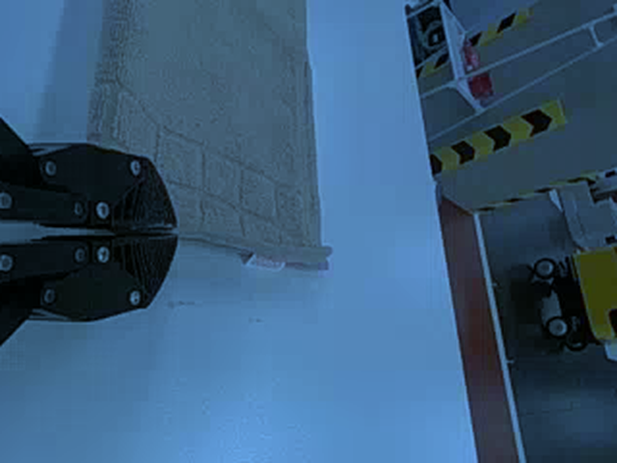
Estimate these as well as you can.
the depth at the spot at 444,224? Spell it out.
two hundred fifty-six centimetres
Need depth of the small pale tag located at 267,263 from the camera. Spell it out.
twenty-seven centimetres
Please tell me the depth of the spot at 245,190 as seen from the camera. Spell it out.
twenty-six centimetres
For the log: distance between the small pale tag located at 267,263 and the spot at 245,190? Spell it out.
five centimetres
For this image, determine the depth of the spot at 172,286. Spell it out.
twenty-two centimetres
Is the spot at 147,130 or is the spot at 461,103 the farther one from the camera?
the spot at 461,103
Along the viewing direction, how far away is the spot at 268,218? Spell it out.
twenty-seven centimetres
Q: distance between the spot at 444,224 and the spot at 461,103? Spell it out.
seventy-three centimetres
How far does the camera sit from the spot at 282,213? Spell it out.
twenty-eight centimetres
